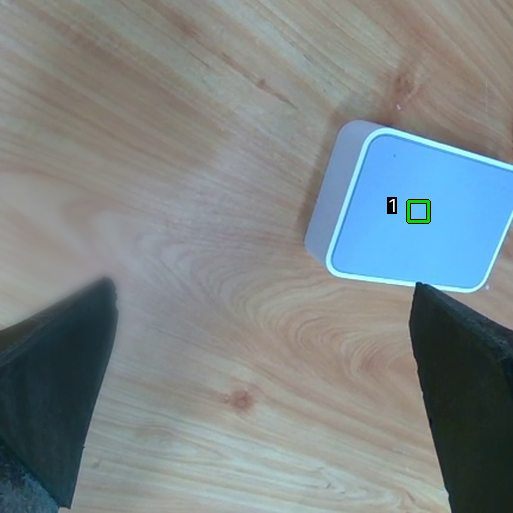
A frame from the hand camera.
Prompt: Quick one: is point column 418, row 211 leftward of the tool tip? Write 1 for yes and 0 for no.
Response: 0

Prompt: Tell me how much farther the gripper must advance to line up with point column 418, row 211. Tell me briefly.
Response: Approx. 7.7 cm.

